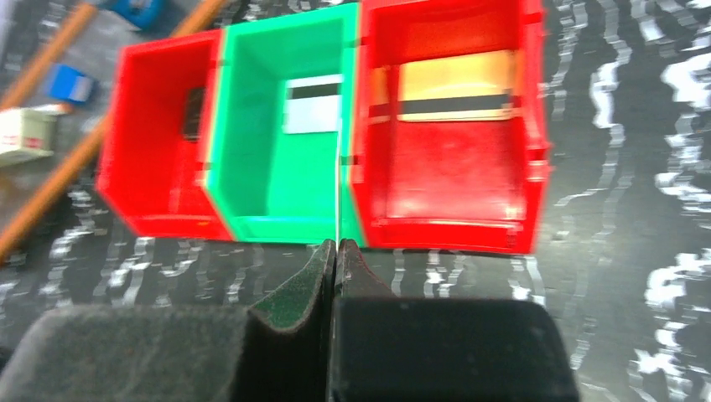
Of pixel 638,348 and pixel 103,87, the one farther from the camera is pixel 103,87.
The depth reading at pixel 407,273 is 30.2 cm.
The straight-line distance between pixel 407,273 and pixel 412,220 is 6.0 cm.
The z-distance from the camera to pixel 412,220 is 26.4 cm.
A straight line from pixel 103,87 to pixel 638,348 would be 59.1 cm long.
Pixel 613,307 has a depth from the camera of 25.2 cm.
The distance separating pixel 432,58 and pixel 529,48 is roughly 11.0 cm.
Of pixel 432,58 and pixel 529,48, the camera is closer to pixel 529,48.
